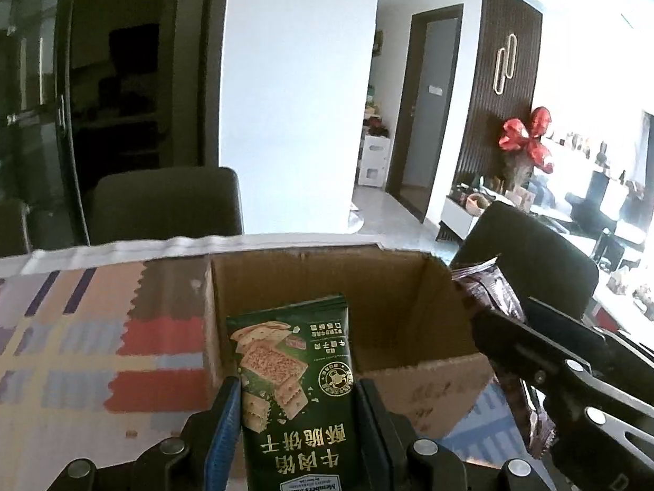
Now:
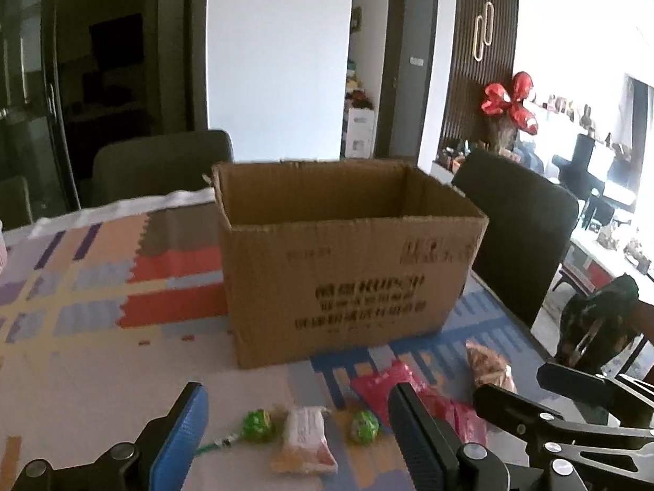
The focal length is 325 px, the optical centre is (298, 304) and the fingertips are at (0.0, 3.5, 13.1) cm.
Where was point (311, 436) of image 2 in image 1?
out of view
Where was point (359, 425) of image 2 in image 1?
out of view
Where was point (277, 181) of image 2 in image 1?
[279, 274]
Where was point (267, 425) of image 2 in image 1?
out of view
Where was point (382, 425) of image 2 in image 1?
out of view
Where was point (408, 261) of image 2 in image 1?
[418, 400]
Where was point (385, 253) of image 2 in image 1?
[393, 396]
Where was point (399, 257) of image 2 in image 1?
[409, 398]
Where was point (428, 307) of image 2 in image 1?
[433, 427]
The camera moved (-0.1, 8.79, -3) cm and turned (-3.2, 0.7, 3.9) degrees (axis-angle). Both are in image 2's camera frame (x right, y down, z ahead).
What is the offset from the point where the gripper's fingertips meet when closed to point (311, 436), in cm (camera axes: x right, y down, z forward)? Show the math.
Match in image 1: out of view, so can't triangulate
Depth ≈ 22.7 cm
Right of the camera ≈ 1.0 cm
Down from the camera ≈ 9.8 cm
Offset = (right, down, depth) − fingertips = (1.0, 9.8, 22.7) − (0.0, 3.5, 13.1) = (1.0, 6.3, 9.6) cm
Between the fingers? no
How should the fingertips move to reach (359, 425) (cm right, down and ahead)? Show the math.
Match in image 1: out of view, so can't triangulate
Depth ≈ 24.1 cm
Right of the camera ≈ 4.8 cm
Down from the camera ≈ 9.6 cm
Offset = (right, down, depth) − fingertips = (4.8, 9.6, 24.1) − (0.0, 3.5, 13.1) = (4.8, 6.1, 11.0) cm
Between the fingers? no
